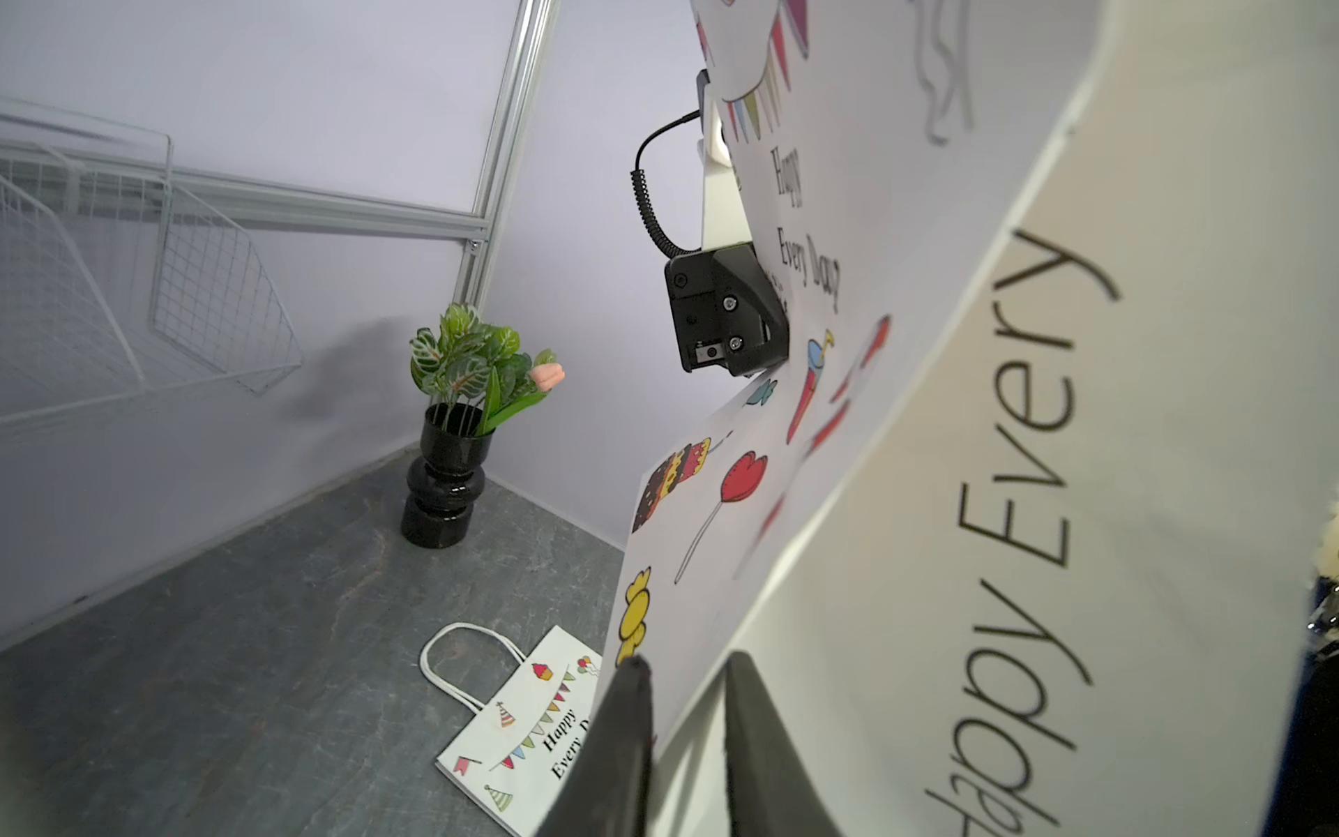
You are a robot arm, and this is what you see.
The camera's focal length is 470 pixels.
From the camera, how far is the potted plant? Tell me briefly.
About 636 mm from the camera.
From the image, estimate how long the black vase really is. Tell me briefly.
Somewhere around 197 mm.
Along the viewing direction, how far away is the bag at [509, 759]? Answer in a sentence.
Its depth is about 480 mm.
